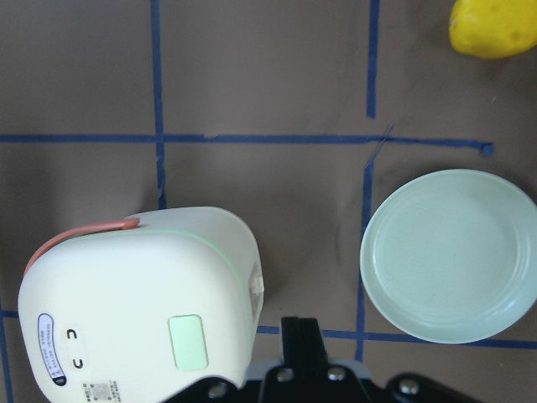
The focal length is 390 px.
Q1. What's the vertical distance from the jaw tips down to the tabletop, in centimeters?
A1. 27.9

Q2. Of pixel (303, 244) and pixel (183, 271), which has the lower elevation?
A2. pixel (303, 244)

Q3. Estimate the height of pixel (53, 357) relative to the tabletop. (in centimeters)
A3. 17.9

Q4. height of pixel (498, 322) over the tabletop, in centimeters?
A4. 1.7

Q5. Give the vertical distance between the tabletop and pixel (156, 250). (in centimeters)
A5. 16.8

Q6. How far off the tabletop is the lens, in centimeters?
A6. 42.0

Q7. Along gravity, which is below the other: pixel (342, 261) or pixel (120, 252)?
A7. pixel (342, 261)

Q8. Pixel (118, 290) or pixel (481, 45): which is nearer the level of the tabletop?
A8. pixel (481, 45)

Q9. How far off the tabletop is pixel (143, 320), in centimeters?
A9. 17.5

